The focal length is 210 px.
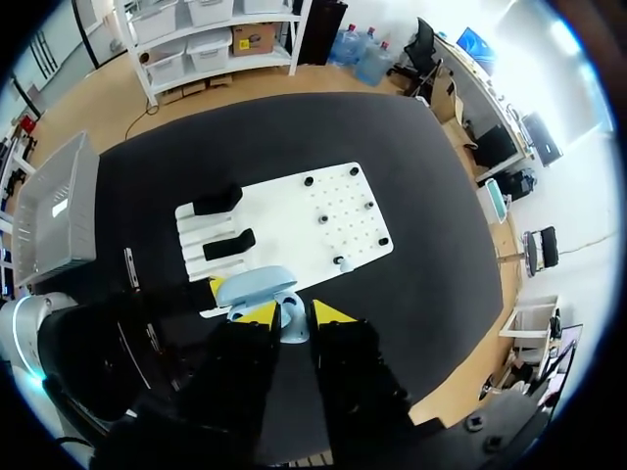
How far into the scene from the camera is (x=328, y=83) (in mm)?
1421

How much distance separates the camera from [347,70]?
60.65 inches

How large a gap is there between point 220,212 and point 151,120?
1500mm

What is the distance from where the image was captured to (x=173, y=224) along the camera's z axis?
0.258 m

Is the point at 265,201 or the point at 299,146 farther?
the point at 299,146

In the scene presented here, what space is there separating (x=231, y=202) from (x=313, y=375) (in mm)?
264

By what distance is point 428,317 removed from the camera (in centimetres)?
29.1

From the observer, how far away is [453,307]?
0.306m

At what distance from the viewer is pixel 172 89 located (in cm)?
111.0

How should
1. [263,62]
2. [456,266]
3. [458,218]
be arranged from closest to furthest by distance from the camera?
[456,266] → [458,218] → [263,62]

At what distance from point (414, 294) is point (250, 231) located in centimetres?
27.7

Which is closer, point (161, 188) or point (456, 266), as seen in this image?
point (161, 188)

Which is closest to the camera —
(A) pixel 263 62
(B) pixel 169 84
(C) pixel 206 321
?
(C) pixel 206 321

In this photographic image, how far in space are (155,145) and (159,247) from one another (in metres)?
0.187

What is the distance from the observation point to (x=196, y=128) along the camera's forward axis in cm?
30.1

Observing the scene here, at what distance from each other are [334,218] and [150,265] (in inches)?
10.99

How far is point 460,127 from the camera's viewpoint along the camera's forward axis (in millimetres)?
994

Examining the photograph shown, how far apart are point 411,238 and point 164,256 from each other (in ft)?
1.283

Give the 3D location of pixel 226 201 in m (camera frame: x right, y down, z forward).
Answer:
(-0.094, -0.034, 0.249)

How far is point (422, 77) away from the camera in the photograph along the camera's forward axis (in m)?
1.294

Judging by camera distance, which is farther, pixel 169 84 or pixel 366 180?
pixel 169 84

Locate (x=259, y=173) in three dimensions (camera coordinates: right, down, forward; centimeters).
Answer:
(-6.3, -8.1, 29.9)

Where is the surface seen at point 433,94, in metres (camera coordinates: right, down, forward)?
(0.998, -1.012, 1.079)
